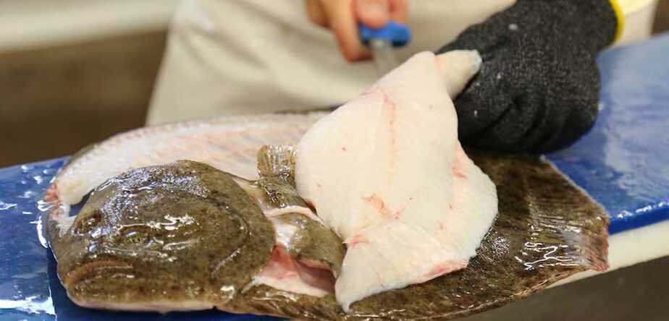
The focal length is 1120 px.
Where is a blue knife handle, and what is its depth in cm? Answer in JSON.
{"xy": [386, 33], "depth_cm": 106.8}
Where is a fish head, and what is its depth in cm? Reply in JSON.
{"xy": [163, 240], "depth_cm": 77.6}
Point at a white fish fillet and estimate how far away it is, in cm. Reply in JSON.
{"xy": [400, 179], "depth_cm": 85.1}
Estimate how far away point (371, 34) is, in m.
1.071
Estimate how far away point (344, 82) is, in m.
1.315
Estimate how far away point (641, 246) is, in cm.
93.0
